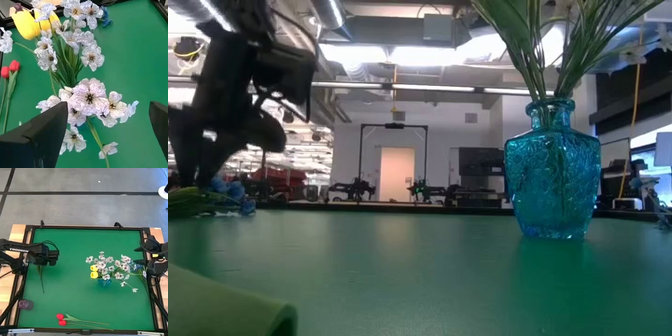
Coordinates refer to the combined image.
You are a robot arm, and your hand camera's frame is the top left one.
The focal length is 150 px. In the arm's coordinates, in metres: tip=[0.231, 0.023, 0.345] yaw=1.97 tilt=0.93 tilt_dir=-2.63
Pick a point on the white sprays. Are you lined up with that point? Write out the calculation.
White sprays: pixel (86, 100)
Where the gripper would land, going straight down: (117, 159)
Gap right in the image ~ -0.025 m
Gap up in the image ~ 0.026 m
Image right, in the arm's axes = (cos(yaw), sin(yaw)) = (cos(1.97), sin(1.97)) = (-0.389, 0.921)
Image up, in the arm's axes = (-sin(yaw), cos(yaw)) = (-0.921, -0.389)
Move = gap right * image right + gap up * image up = -0.025 * (-0.389, 0.921) + 0.026 * (-0.921, -0.389) = (-0.014, -0.033) m
Goal = tip + move = (0.231, 0.023) + (-0.014, -0.033) = (0.217, -0.010) m
Length of the move = sqrt((-0.014)**2 + (-0.033)**2) = 0.036 m
Lined up (within 0.02 m)? 0.036 >= 0.02, so no
